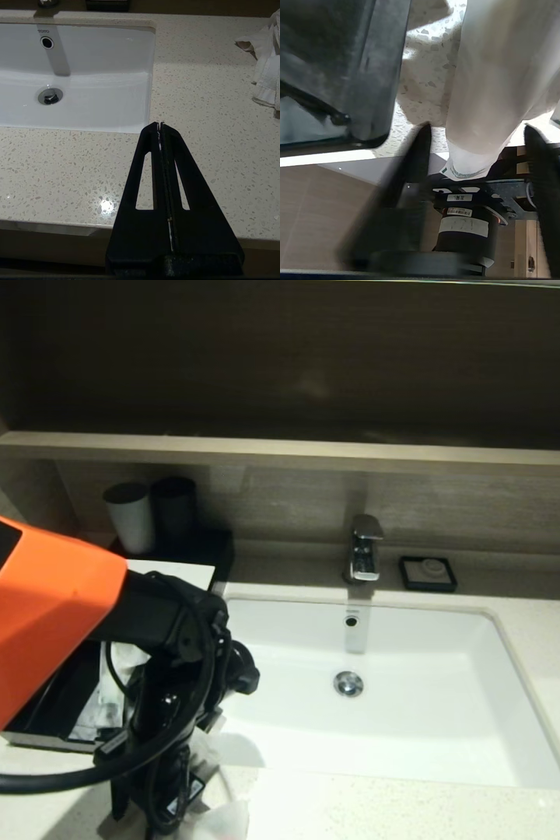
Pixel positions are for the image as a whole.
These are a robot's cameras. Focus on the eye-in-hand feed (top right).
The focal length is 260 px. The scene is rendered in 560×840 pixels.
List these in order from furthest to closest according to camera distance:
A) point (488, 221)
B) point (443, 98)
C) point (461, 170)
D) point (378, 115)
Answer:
point (488, 221) → point (461, 170) → point (443, 98) → point (378, 115)

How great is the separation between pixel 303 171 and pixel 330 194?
0.213 meters

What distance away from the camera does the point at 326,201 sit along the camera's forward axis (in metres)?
1.595

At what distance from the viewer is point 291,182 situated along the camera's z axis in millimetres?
1472

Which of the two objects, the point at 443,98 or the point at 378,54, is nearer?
the point at 378,54

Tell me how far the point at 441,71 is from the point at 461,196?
29.0 cm

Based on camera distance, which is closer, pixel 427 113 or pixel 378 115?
pixel 378 115

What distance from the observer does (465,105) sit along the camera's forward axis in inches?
4.28

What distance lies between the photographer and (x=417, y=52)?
0.098 metres

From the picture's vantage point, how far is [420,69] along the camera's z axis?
0.350ft

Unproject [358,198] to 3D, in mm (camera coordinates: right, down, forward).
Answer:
(-400, 387, 1755)

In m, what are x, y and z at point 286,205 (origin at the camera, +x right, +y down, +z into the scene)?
(-0.691, 0.343, 1.439)

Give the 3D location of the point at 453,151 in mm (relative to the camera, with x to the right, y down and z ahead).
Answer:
(20, 7, 153)

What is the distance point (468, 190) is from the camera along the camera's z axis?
0.364 meters

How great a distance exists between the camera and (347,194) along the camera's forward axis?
5.552ft

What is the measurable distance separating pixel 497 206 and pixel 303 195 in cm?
137.6

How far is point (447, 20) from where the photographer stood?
0.081m

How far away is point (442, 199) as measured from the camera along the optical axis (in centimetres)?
39.4

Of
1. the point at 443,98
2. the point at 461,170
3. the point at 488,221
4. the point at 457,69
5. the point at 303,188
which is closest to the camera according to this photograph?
the point at 457,69

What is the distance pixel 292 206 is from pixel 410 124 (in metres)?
1.508

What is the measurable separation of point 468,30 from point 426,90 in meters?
0.043

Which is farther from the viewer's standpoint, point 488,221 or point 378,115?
point 488,221

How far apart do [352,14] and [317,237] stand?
1.679 metres
